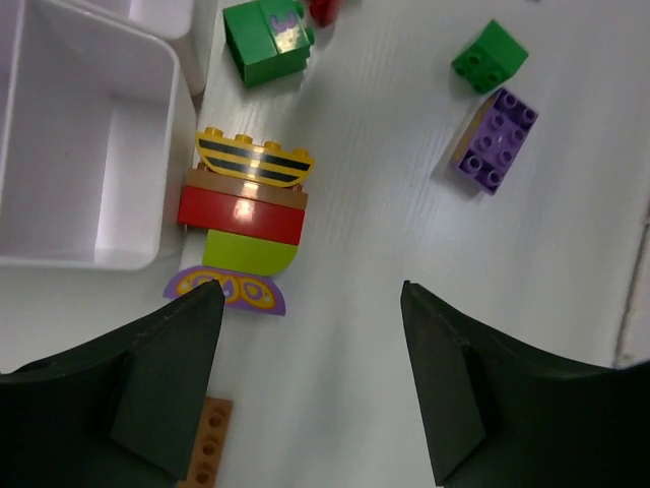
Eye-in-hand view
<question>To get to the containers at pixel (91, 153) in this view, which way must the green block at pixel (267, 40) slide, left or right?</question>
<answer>left</answer>
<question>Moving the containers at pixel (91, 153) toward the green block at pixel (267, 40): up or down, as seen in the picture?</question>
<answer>up</answer>
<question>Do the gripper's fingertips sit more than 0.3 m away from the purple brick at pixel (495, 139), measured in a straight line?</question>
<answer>no</answer>
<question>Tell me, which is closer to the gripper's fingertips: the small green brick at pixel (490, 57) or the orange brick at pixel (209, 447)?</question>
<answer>orange brick</answer>
